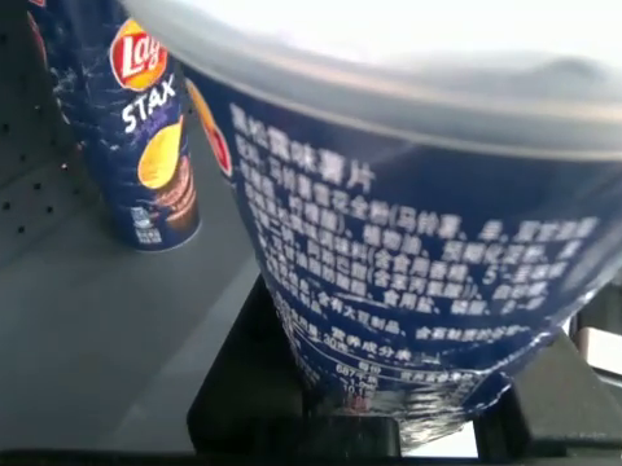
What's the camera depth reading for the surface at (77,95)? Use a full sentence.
From the viewpoint of this photo, the surface at (77,95) is 248 mm away.
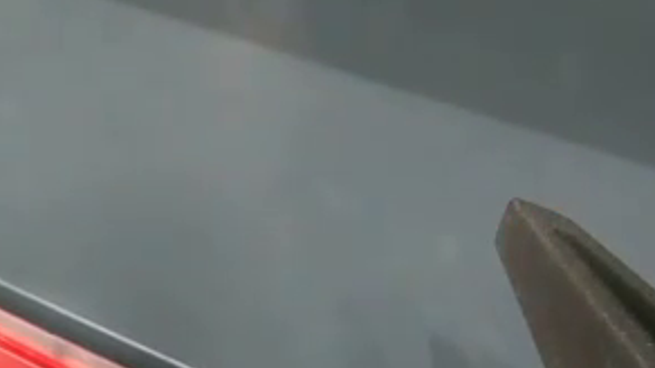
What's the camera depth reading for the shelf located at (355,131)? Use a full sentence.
From the viewpoint of this photo, the shelf located at (355,131) is 275 mm away.
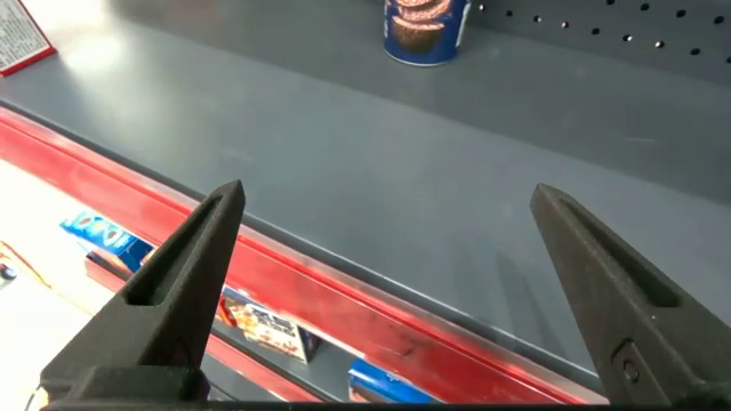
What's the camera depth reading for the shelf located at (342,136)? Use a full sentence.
From the viewpoint of this photo, the shelf located at (342,136) is 272 mm away.
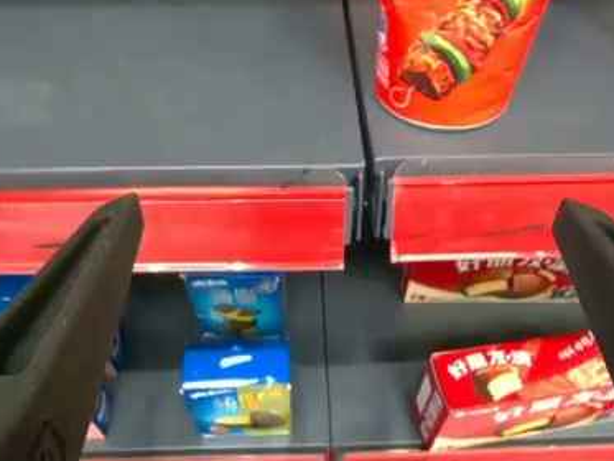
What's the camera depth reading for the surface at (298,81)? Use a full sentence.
From the viewpoint of this photo, the surface at (298,81) is 284 mm away.
